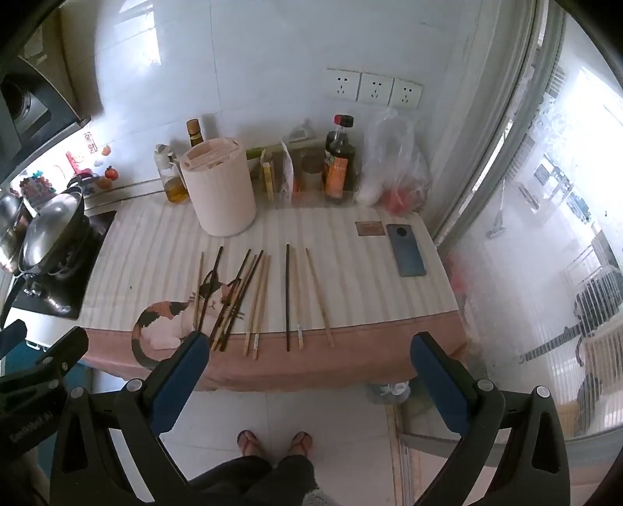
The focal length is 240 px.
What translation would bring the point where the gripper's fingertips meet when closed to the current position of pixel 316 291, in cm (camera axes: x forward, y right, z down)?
(36.9, 0.4, 2.0)

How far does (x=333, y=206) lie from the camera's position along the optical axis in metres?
0.627

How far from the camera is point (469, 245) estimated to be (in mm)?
604

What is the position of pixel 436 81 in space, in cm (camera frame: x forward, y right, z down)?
(42.4, 31.6, -47.7)

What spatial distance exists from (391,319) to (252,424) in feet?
2.936

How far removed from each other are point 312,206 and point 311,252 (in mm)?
145

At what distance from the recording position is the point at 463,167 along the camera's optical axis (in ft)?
1.660

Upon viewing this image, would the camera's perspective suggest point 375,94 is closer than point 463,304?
Yes

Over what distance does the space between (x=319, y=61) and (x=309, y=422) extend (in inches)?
52.11

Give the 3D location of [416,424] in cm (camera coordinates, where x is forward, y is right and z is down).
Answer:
(84.0, 46.3, 73.1)

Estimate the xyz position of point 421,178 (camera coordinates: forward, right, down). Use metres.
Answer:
(0.570, 0.288, -0.231)

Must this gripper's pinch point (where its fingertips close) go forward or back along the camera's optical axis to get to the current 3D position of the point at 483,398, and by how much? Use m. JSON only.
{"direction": "back", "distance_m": 0.069}

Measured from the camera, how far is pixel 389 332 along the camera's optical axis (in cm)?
46.1

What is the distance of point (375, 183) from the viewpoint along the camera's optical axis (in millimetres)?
557

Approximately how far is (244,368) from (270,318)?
0.371 feet

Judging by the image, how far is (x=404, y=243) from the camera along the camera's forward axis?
1.905ft

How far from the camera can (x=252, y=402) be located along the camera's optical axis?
97.4 centimetres

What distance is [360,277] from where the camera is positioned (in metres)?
0.524

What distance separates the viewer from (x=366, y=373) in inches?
17.85

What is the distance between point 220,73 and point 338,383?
0.762 meters

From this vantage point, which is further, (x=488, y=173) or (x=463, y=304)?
(x=463, y=304)

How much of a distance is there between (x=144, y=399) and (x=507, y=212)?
67.0cm

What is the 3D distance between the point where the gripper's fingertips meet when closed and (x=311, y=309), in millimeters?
352

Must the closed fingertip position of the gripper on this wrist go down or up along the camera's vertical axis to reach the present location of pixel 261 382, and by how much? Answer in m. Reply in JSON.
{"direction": "down", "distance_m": 0.195}
